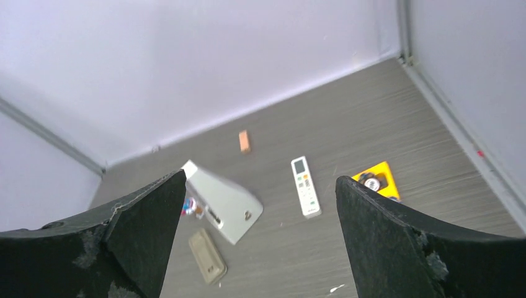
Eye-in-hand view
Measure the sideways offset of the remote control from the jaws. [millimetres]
right by 94mm
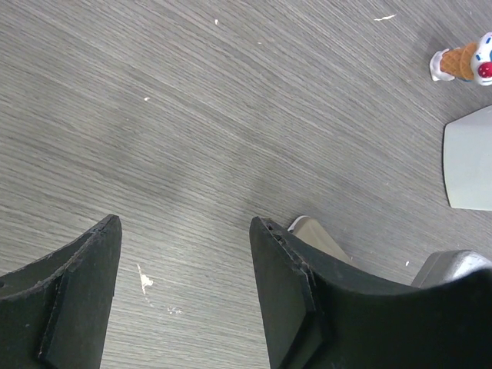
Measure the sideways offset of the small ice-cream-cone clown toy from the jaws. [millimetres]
right by 234mm
